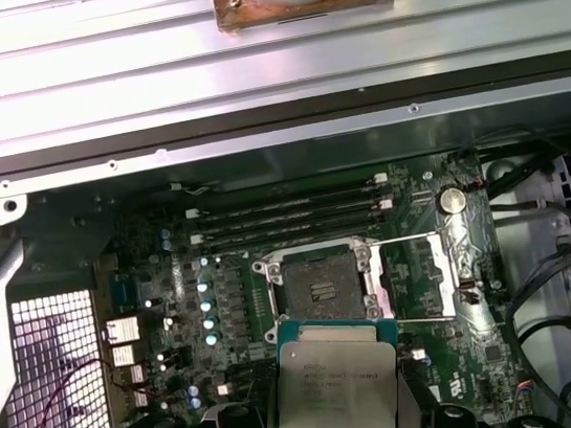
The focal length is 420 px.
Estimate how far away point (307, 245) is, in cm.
32.9
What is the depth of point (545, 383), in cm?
30.9
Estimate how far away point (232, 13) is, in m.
0.357
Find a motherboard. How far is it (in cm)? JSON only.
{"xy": [390, 240], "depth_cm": 32.8}
